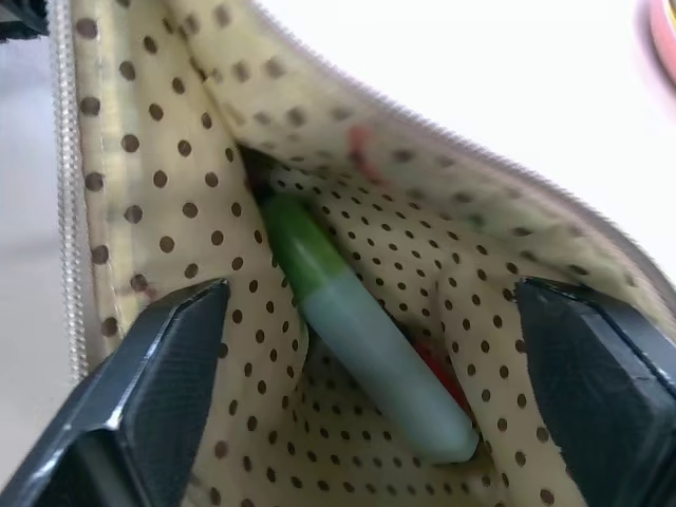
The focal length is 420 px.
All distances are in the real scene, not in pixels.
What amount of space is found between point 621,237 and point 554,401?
34 millimetres

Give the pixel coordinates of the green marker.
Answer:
(353, 317)

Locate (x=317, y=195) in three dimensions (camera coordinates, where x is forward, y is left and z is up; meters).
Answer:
(0.133, 0.005, 0.018)

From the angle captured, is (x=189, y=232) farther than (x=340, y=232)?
No

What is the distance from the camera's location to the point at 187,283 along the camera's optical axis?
94mm

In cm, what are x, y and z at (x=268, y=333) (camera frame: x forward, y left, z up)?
(12.4, 1.9, -2.4)

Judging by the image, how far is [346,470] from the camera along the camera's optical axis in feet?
0.442

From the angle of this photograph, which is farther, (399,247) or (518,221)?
(399,247)

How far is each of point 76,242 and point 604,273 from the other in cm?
9.9

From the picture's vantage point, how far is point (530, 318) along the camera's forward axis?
0.090 metres

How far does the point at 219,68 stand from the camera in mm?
92

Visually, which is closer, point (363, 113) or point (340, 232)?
point (363, 113)

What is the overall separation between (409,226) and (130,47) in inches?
3.15

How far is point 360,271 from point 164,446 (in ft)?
0.319

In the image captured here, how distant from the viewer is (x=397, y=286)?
0.149 metres

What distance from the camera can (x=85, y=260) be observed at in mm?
76

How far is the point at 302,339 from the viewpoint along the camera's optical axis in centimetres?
14.3

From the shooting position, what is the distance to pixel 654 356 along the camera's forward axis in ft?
0.209
